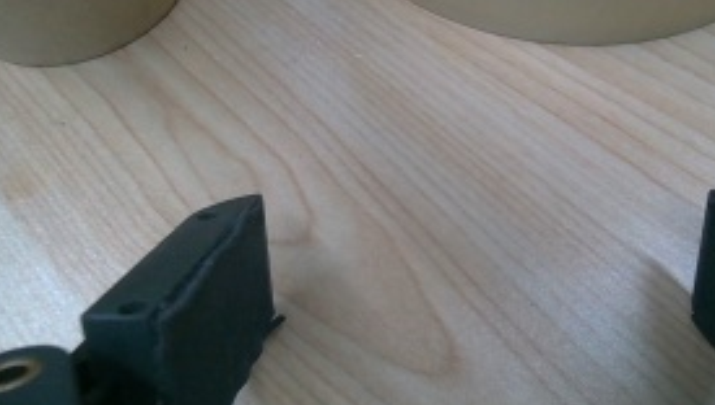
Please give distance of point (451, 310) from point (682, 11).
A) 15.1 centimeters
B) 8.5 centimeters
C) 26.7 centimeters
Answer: B
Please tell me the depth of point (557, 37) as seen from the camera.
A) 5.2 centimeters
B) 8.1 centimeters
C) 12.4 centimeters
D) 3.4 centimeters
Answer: C
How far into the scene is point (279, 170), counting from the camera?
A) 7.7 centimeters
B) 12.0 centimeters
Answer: B
